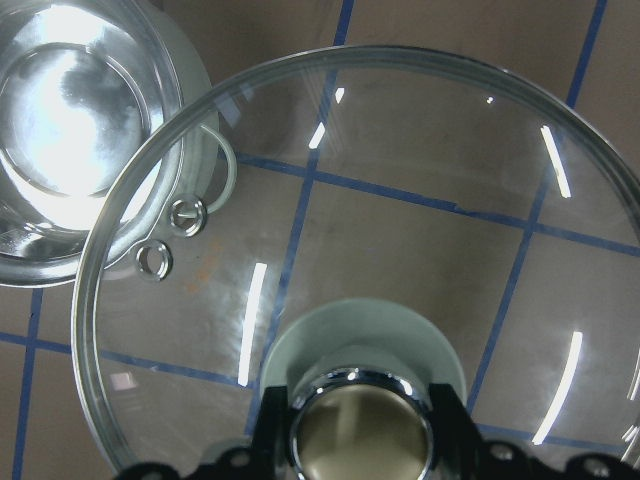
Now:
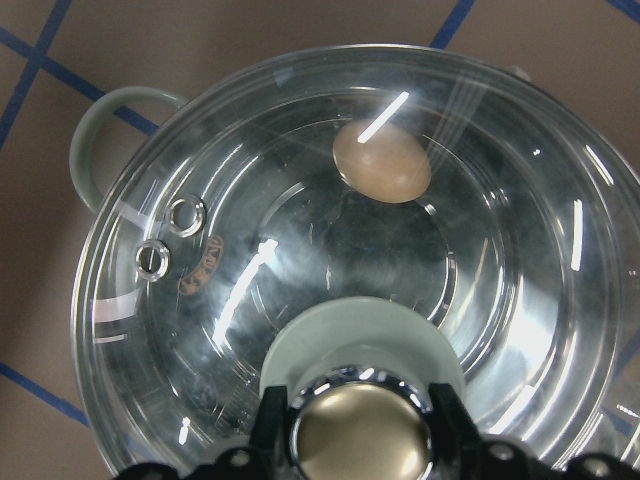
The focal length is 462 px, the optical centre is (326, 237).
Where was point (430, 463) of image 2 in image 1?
moved
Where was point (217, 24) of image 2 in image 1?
out of view
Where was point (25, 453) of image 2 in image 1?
out of view
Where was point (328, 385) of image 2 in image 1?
moved
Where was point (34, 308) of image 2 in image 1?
out of view
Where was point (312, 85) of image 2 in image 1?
out of view
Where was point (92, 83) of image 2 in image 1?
out of view
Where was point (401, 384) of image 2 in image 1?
moved
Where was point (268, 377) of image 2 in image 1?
moved
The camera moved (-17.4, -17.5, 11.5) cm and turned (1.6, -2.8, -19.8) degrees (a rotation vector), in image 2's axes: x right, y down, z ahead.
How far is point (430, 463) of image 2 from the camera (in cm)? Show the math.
Match in image 1: it moved, so can't triangulate
Depth: about 13.1 cm
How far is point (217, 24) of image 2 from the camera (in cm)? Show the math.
Match in image 1: out of view, so can't triangulate
Depth: about 31.9 cm
